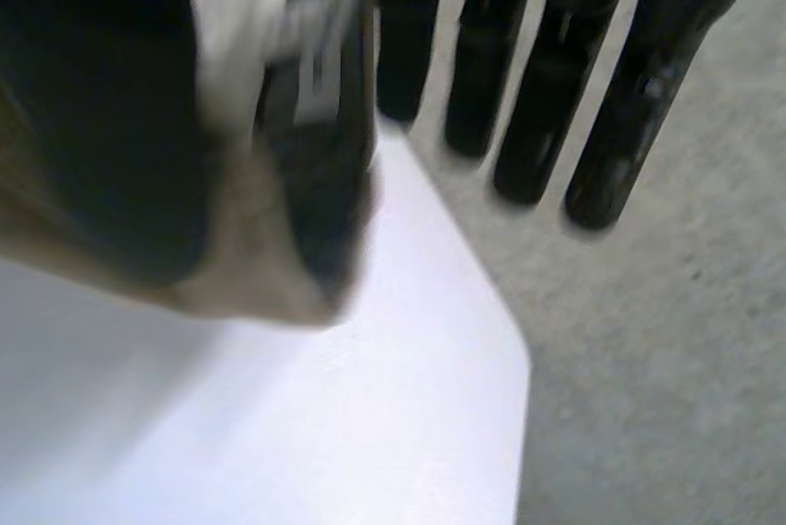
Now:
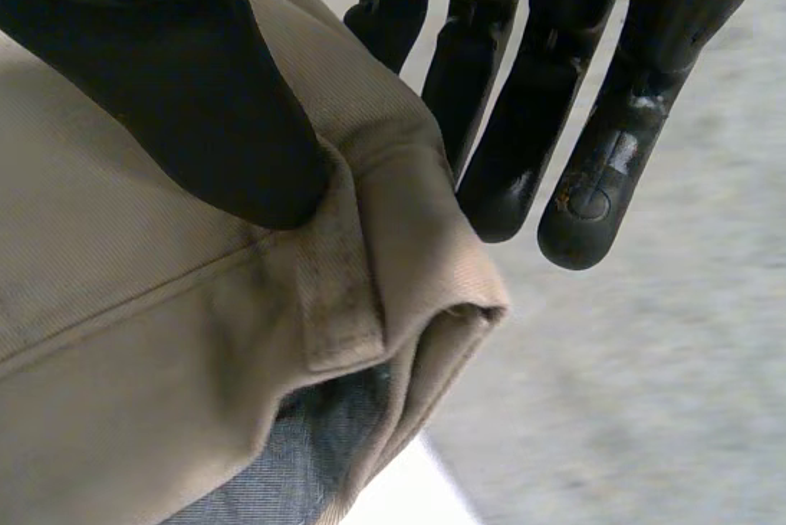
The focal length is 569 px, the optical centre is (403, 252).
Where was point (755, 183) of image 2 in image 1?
out of view
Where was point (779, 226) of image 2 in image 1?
out of view
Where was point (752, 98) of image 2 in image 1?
out of view
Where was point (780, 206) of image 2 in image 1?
out of view
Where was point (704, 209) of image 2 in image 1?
out of view
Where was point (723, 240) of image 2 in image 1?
out of view
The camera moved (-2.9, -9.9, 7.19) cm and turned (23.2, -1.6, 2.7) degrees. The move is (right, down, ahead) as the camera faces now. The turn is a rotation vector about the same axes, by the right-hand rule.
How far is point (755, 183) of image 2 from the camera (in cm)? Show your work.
In image 1: out of view, so can't triangulate
Depth ≈ 50.6 cm
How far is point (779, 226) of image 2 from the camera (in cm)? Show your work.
In image 1: out of view, so can't triangulate
Depth ≈ 50.0 cm
